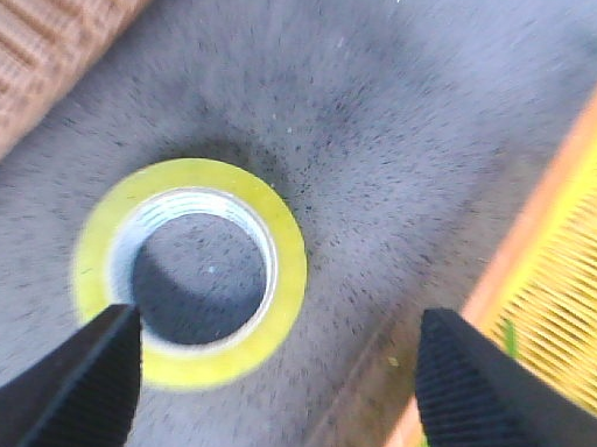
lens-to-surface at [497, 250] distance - 33.5 cm
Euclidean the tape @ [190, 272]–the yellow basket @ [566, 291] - 20.9 cm
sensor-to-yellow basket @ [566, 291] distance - 32.9 cm
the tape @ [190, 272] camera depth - 31.7 cm
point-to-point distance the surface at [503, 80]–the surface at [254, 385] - 23.1 cm
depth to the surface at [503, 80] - 35.0 cm
